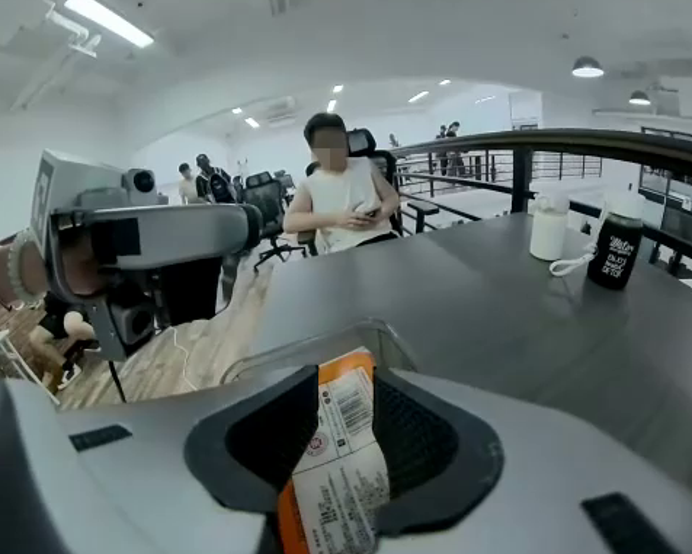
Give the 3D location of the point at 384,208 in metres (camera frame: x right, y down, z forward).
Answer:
(0.196, -0.345, 1.073)

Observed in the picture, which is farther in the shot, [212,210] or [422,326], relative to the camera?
[422,326]

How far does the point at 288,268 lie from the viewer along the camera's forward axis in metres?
0.525

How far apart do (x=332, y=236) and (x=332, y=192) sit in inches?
8.53

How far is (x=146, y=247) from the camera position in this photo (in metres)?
0.087

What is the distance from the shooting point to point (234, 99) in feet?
8.352

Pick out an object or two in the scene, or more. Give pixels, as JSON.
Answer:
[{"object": "pack", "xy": [339, 473]}]

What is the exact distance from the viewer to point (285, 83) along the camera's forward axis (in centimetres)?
251.3

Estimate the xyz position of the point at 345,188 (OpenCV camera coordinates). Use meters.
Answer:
(-0.003, -0.434, 1.029)

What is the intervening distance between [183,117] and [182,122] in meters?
0.099

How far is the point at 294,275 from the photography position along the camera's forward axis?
18.99 inches

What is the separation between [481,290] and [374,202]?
837 mm

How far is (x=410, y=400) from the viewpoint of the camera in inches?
3.19

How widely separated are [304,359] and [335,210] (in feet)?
2.961

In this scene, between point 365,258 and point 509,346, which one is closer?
point 509,346

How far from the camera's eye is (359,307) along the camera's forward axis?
345 millimetres

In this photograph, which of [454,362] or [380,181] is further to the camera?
[380,181]

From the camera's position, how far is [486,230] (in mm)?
521
